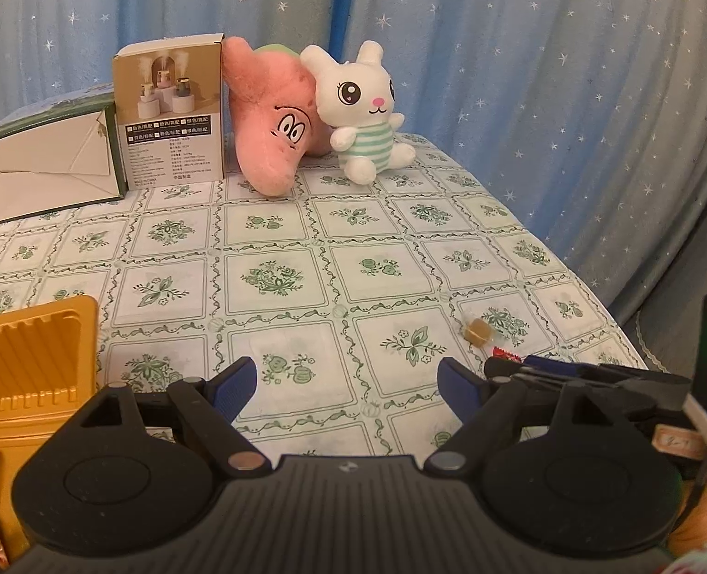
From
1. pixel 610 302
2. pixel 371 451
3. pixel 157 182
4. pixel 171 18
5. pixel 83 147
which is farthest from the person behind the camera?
pixel 610 302

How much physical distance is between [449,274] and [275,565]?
325 mm

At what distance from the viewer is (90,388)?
0.453 ft

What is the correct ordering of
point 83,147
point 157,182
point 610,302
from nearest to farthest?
1. point 83,147
2. point 157,182
3. point 610,302

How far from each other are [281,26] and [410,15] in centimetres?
22.5

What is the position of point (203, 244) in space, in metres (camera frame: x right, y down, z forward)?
(-0.148, -0.041, 0.317)

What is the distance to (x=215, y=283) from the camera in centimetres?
28.6

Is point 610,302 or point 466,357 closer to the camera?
point 466,357

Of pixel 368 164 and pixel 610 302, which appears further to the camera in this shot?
pixel 610 302

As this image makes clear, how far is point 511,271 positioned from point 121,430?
1.243 feet

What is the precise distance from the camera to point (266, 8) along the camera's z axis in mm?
429

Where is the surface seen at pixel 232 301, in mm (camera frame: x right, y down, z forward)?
(-100, 12, 275)

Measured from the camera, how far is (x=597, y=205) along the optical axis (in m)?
0.838

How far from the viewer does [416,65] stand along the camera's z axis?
1.747 ft

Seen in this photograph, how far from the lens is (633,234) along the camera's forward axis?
80.0 cm

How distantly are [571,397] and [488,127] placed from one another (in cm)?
75.9

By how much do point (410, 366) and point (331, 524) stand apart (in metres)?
0.220

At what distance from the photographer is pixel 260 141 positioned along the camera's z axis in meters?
0.372

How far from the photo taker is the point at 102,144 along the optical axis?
11.76 inches

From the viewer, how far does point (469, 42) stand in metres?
0.544

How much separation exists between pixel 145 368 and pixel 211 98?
11.99 inches

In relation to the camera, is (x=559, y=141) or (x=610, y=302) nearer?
(x=559, y=141)

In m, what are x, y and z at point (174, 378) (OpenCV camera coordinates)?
(-0.128, 0.067, 0.218)
